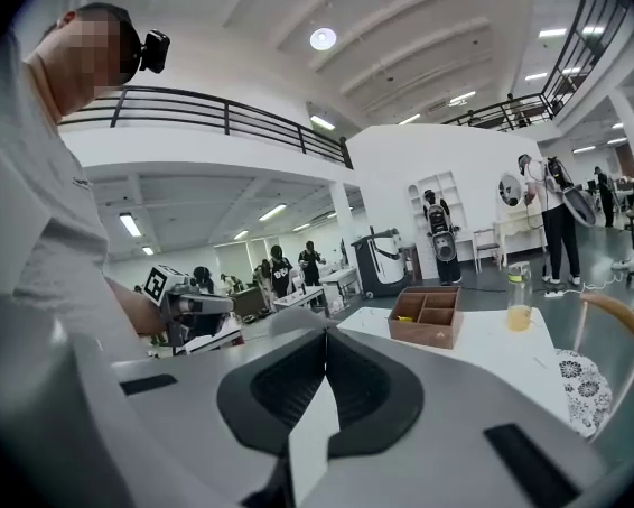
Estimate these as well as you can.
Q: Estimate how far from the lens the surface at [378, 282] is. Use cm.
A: around 265.1 cm
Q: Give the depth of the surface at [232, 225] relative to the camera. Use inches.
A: around 198.6 in
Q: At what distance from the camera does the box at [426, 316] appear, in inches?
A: around 16.1 in
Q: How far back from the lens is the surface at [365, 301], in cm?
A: around 283.0 cm
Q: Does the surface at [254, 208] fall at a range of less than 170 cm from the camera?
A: no
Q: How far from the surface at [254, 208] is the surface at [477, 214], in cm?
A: around 494.2 cm
